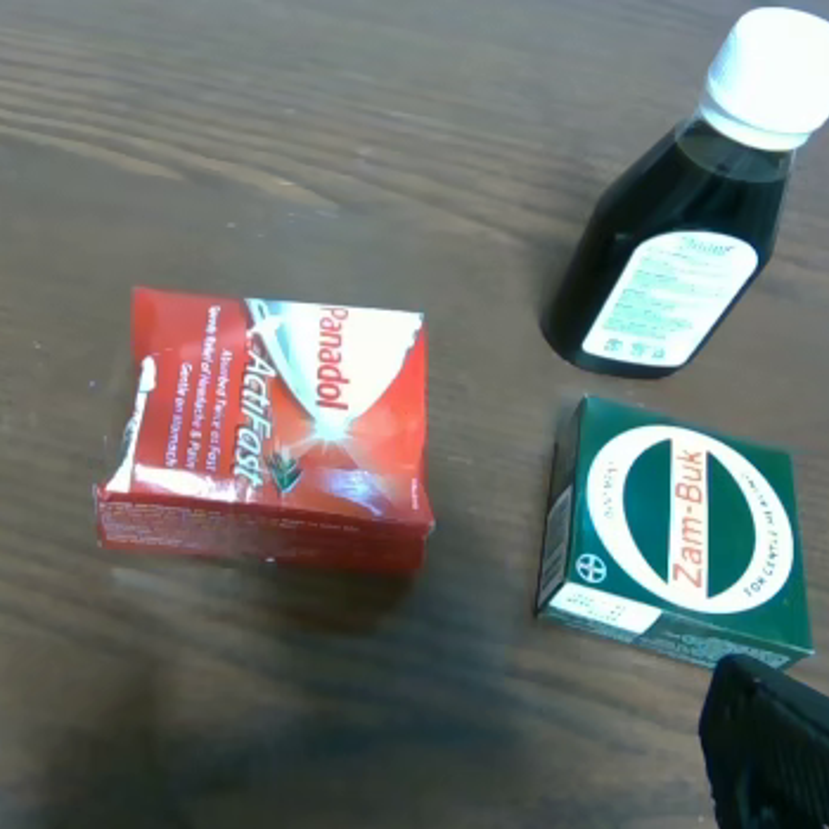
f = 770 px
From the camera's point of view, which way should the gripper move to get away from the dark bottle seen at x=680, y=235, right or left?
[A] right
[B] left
B
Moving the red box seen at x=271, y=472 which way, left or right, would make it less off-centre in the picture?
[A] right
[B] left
A
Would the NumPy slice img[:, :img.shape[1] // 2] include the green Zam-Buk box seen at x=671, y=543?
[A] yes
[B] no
B
